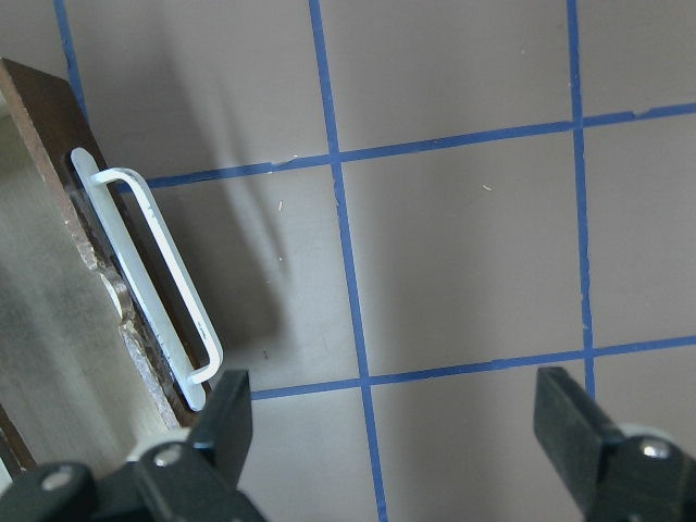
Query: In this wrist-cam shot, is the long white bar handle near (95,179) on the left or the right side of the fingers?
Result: left
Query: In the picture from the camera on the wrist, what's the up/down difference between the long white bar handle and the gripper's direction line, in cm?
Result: 5.2 up
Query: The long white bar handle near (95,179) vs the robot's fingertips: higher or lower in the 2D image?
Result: higher
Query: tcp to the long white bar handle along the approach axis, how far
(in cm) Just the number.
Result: 19.7
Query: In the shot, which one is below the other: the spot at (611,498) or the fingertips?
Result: the spot at (611,498)
